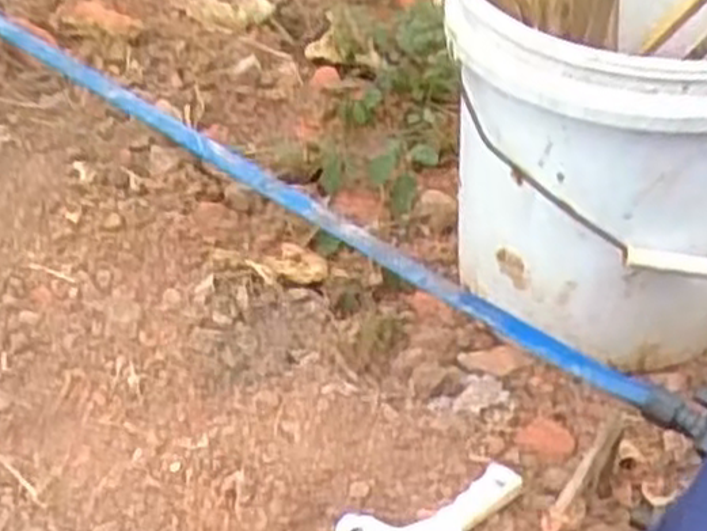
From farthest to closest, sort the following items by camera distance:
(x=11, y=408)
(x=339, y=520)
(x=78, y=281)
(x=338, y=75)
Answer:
1. (x=338, y=75)
2. (x=78, y=281)
3. (x=11, y=408)
4. (x=339, y=520)

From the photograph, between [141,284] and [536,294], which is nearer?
[536,294]

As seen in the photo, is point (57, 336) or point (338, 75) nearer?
point (57, 336)

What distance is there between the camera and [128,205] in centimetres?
86.7

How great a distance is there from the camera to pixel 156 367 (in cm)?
72.8

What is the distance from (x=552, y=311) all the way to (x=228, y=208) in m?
0.298

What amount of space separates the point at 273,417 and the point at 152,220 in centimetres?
24.0

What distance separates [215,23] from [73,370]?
0.484 meters

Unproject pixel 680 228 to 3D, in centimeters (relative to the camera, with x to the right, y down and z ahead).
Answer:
(21.7, -2.4, 66.9)

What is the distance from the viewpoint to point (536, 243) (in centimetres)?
69.8

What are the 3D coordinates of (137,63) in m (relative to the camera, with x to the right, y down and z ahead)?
(-0.213, -0.200, 1.019)

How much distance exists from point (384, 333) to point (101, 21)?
513 millimetres

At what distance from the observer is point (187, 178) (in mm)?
895

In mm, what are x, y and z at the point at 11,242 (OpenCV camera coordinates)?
(-274, -19, 836)

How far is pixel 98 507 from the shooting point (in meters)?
0.643

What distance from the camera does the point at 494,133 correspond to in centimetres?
66.9

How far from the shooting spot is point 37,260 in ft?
2.662

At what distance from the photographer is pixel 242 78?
102.1 cm

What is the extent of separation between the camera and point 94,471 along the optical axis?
2.192 feet

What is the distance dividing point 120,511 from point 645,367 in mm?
385

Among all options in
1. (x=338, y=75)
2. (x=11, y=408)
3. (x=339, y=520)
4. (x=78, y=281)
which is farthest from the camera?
(x=338, y=75)

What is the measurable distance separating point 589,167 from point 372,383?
215 millimetres
